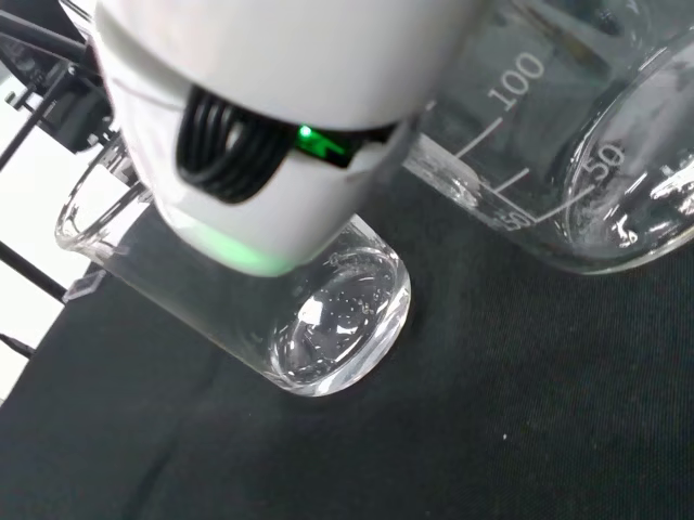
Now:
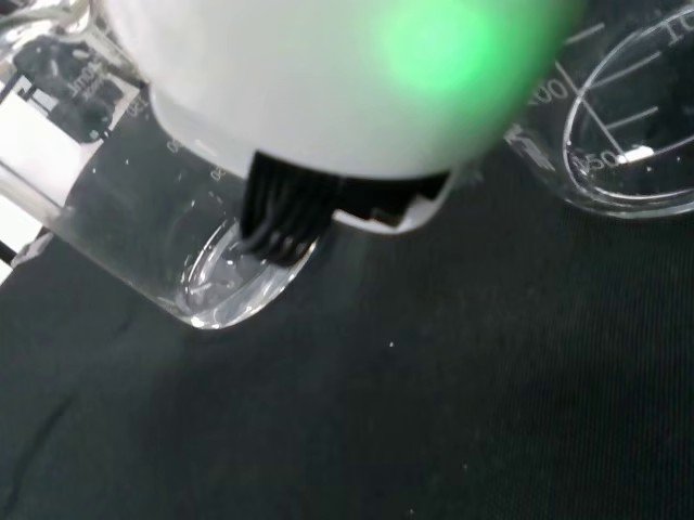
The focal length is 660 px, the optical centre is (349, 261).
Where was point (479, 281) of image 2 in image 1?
[583, 382]
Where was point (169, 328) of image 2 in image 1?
[263, 390]
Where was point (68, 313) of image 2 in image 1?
[144, 361]
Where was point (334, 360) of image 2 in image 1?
[447, 444]
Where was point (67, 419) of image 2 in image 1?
[170, 474]
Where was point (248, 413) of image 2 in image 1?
[367, 487]
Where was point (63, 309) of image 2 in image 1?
[137, 355]
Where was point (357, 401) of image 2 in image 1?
[478, 487]
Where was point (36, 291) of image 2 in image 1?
[100, 332]
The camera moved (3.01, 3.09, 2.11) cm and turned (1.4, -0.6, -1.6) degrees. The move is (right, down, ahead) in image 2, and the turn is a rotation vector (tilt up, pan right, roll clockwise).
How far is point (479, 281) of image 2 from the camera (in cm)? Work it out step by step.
Same point in image 1: (583, 382)
Lens distortion: small
Corrected for the turn = (583, 382) rotated by (-1.4, 0.6, 1.6) degrees = (588, 406)
Disparity in y = 406 - 281 = 125 px
Pixels from centre = 406 - 261 = 145 px
Depth = (focal length * move down - pixels from centre * move ahead) / disparity = (660 * 3.09 - 145 * 2.11) / 125 = (2039.4 - 305.95) / 125 = 1733.45 / 125 = 13.9 cm
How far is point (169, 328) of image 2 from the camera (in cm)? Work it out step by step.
Same point in image 1: (263, 390)
Lens distortion: small
Corrected for the turn = (263, 390) rotated by (-1.4, 0.6, 1.6) degrees = (266, 404)
Disparity in x = 266 - 169 = 97 px
Pixels from centre = 266 - 349 = -83 px
Depth = (focal length * move right - pixels from centre * move ahead) / disparity = (660 * 3.01 - (-83) * 2.11) / 97 = (1986.6 - (-175.13)) / 97 = 2161.73 / 97 = 22.3 cm
